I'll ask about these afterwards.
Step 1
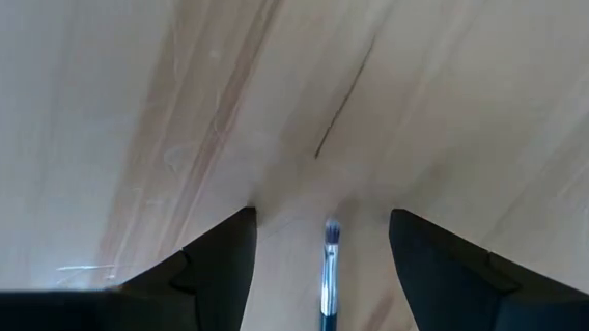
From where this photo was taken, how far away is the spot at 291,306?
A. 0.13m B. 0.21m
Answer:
A. 0.13m
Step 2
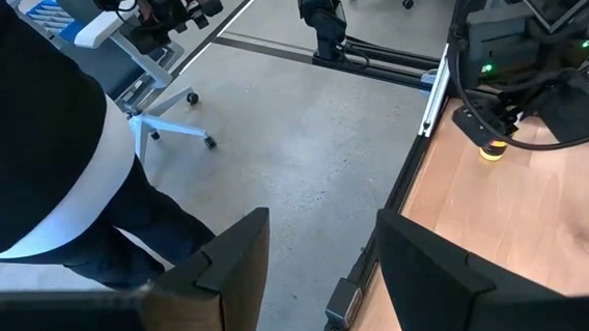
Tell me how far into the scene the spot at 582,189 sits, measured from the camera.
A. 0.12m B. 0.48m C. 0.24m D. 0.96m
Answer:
B. 0.48m
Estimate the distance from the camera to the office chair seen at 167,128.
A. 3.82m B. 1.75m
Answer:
B. 1.75m
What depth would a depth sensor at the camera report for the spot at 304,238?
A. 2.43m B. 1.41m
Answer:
B. 1.41m
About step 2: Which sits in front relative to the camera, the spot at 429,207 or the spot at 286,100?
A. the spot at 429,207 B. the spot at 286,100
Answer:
A. the spot at 429,207
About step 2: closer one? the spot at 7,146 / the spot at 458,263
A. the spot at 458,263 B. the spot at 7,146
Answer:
A. the spot at 458,263
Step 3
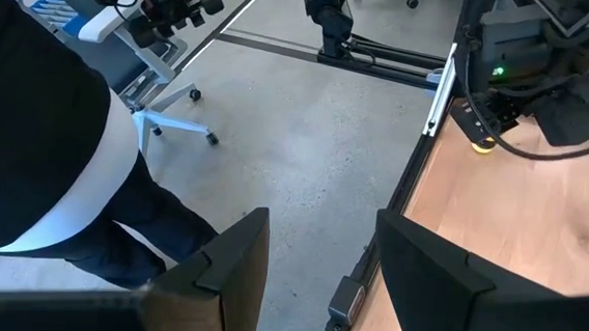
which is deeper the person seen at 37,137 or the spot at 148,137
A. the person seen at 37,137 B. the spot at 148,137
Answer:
B. the spot at 148,137
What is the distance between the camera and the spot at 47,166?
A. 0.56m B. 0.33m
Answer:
A. 0.56m
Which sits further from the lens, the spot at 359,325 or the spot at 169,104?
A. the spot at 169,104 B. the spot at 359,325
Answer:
A. the spot at 169,104
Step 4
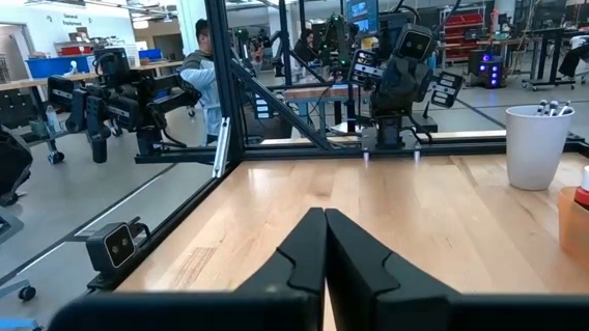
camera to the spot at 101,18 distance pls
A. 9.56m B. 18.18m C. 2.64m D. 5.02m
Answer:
D. 5.02m
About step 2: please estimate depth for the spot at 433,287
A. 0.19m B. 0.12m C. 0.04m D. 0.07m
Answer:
D. 0.07m
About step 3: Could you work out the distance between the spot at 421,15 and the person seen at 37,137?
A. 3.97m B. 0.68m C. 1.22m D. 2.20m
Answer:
D. 2.20m
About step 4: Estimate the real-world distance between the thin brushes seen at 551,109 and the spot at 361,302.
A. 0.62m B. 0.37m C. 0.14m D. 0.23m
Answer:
A. 0.62m
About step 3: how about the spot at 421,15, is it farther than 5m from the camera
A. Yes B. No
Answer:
B. No
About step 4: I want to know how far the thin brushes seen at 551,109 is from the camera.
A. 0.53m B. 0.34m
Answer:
A. 0.53m
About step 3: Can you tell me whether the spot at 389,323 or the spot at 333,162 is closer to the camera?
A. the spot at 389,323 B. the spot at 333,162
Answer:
A. the spot at 389,323
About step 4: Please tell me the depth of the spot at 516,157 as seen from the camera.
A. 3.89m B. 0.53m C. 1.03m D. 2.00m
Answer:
B. 0.53m
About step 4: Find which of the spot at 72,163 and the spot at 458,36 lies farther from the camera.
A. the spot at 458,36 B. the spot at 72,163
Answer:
A. the spot at 458,36
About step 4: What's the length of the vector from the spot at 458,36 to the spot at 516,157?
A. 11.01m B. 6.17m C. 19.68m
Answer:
B. 6.17m
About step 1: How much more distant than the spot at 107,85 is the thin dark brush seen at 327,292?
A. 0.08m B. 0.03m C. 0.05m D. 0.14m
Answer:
B. 0.03m
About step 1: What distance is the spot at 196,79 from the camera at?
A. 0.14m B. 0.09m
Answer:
B. 0.09m
